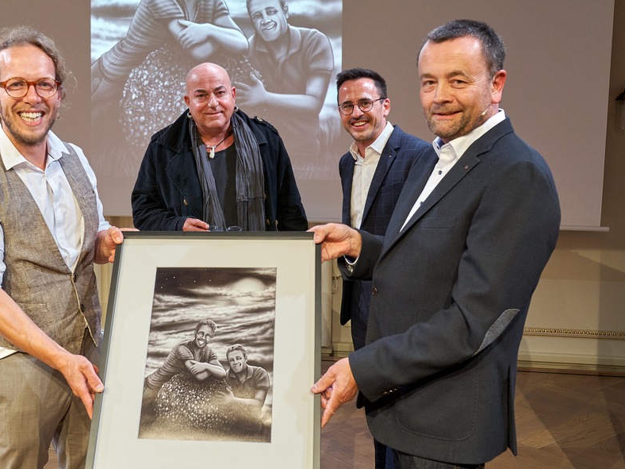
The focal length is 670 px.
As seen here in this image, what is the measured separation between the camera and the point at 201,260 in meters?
1.72

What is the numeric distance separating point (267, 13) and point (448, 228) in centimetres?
366

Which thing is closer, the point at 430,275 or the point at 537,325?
the point at 430,275

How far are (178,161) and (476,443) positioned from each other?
177 cm

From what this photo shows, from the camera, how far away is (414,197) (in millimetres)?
1755

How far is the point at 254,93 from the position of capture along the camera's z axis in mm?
4855

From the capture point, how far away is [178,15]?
15.9ft

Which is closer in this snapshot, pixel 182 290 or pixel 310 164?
pixel 182 290

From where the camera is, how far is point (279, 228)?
297 centimetres

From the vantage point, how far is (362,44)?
478 centimetres

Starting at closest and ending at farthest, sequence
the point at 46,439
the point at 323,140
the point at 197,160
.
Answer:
the point at 46,439 < the point at 197,160 < the point at 323,140

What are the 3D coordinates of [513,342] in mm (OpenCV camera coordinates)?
(462, 250, 1605)

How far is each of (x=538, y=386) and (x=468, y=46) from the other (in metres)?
3.81

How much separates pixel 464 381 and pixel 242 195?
147 cm

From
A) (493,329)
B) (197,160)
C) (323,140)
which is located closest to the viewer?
(493,329)

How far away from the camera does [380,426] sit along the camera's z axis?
1663mm

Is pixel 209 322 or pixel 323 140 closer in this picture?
pixel 209 322

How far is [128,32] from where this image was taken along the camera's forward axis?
491cm

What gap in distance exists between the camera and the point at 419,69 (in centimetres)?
164

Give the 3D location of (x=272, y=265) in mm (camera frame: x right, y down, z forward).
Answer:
(-104, 79, 1712)

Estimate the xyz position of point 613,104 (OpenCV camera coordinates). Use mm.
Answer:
(2130, -927, 4983)

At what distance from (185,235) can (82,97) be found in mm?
3710

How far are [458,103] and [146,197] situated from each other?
5.61 ft
